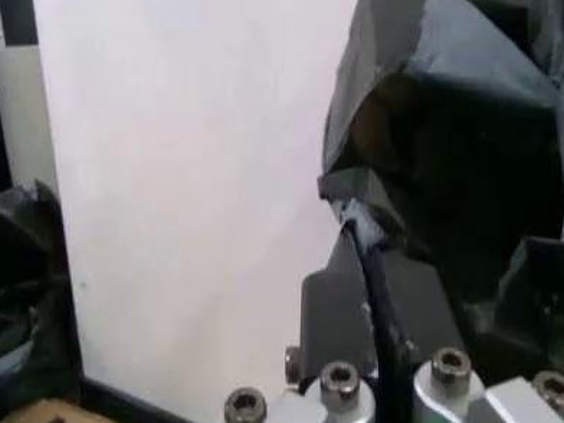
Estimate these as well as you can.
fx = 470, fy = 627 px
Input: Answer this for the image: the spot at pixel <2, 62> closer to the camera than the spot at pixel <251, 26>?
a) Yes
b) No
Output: b) No
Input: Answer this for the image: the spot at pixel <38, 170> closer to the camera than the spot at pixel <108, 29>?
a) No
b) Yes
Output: a) No
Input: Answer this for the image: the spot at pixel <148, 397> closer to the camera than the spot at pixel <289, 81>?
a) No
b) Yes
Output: a) No
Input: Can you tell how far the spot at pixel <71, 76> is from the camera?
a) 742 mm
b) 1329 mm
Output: a) 742 mm
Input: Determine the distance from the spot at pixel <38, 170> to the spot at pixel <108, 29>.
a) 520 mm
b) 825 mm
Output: a) 520 mm
